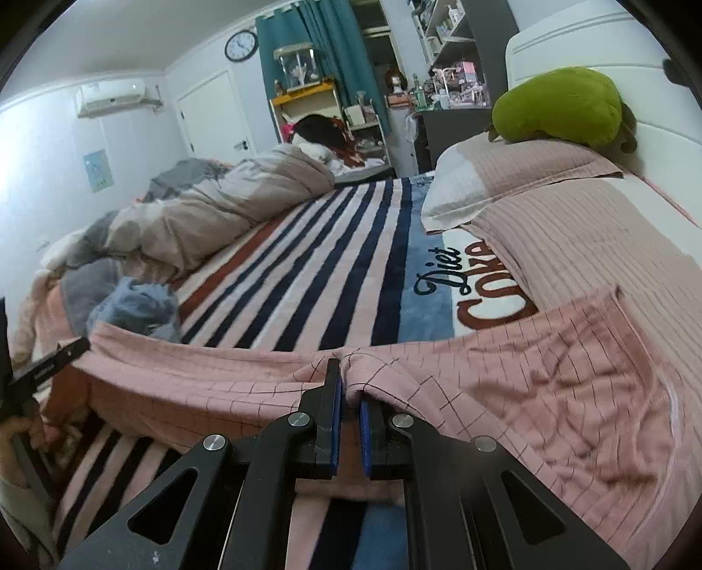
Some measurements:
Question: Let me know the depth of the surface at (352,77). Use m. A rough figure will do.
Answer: 1.94m

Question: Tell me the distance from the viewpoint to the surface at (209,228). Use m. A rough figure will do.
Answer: 0.69m

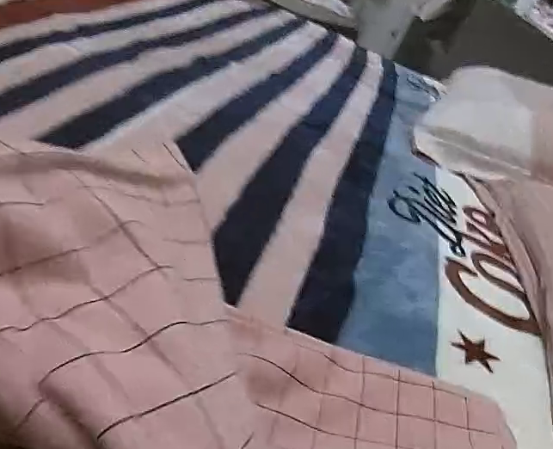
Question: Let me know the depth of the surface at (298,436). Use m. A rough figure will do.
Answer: 0.18m

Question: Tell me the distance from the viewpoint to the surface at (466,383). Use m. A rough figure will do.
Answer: 0.30m

